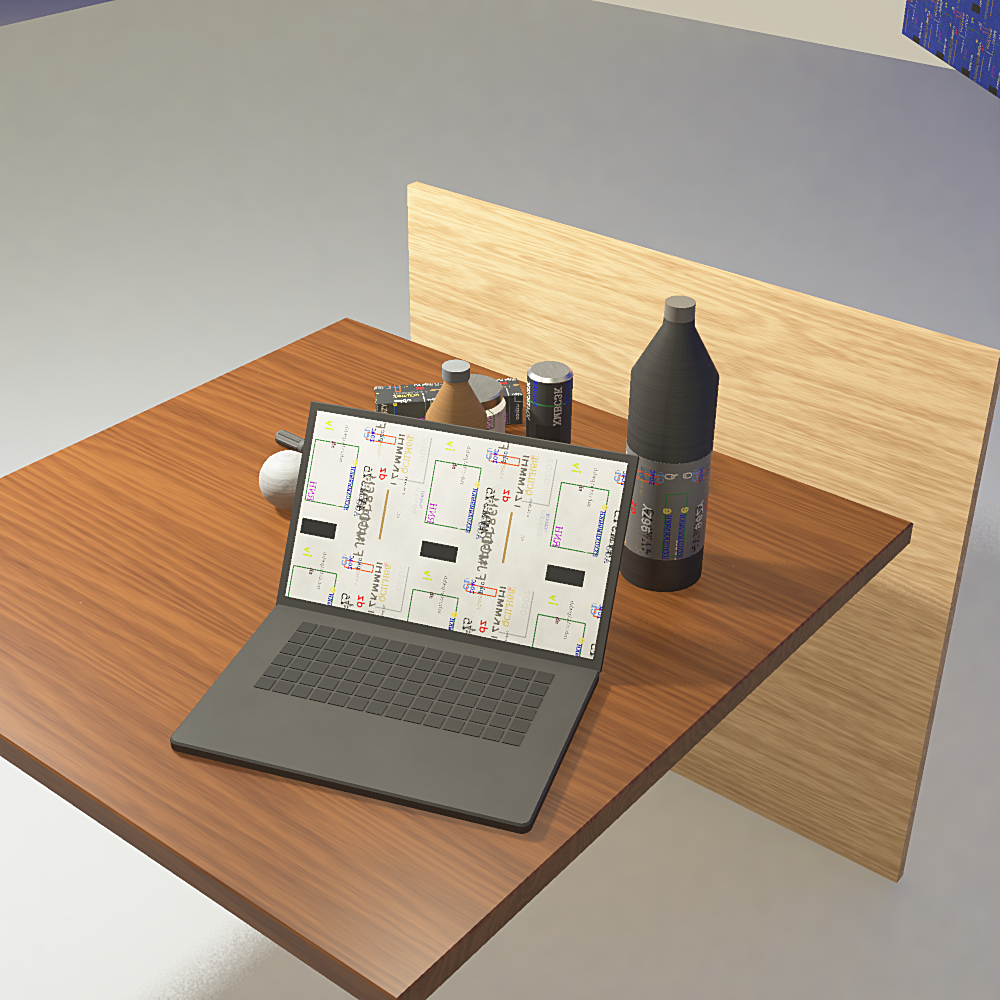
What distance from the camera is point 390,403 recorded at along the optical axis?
1889 mm

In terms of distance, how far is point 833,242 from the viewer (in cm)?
426.9

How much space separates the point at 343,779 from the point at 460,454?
0.354 meters

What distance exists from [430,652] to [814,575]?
434 millimetres

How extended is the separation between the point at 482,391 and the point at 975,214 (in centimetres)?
313.7

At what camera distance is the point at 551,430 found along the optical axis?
177.4cm

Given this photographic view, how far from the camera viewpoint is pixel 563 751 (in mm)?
1381

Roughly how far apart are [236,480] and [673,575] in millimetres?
539

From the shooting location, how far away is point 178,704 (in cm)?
145.0

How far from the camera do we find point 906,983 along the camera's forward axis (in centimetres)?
202.5

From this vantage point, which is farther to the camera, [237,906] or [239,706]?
[239,706]

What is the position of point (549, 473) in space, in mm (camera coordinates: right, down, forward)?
(48, -26, 1499)

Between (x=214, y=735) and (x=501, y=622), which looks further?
(x=501, y=622)

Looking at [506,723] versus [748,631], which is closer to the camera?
[506,723]

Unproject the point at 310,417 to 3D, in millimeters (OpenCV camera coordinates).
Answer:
(-193, -84, 1568)

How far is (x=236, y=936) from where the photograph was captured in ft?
6.839

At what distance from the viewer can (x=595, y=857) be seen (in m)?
2.219
